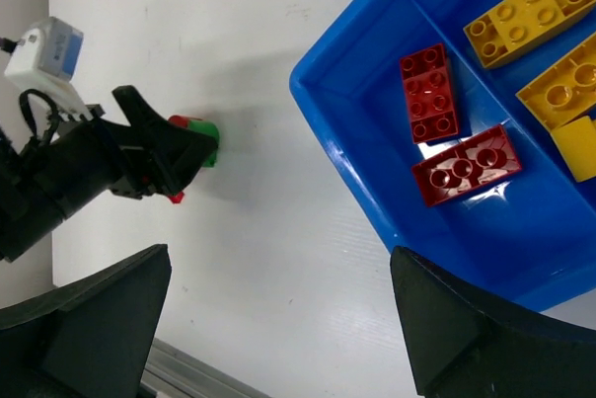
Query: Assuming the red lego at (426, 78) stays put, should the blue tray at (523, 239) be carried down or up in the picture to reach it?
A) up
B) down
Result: A
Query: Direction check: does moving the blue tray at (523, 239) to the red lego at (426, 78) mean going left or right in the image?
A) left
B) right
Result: A
